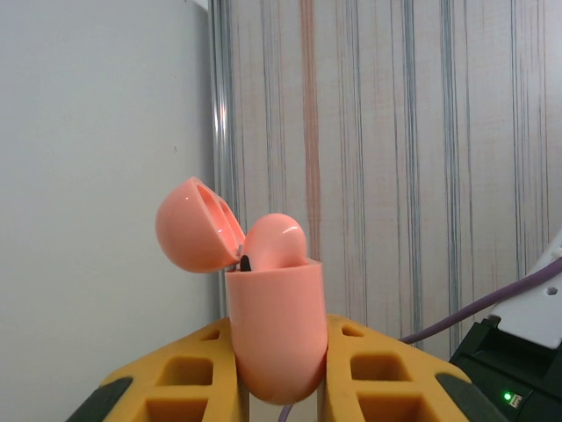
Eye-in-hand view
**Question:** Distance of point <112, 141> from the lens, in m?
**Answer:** 0.700

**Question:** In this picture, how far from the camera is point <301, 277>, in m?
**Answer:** 0.071

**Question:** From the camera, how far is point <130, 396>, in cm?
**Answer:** 6.1

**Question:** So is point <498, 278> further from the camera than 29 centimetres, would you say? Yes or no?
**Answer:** Yes.

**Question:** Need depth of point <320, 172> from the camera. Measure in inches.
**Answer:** 32.0

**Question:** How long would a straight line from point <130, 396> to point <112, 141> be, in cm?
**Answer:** 73.1

